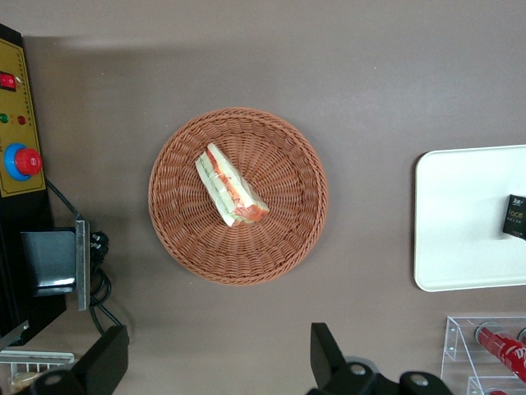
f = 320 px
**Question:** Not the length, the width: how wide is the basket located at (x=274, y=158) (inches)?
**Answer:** I'd put it at 11 inches.

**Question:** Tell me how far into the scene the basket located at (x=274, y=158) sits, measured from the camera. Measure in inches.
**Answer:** Maybe 22 inches.

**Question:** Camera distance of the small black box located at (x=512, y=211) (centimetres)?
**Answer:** Looks like 57 centimetres.

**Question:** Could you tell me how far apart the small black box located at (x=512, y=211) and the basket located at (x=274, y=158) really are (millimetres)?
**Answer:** Straight line: 440 millimetres.

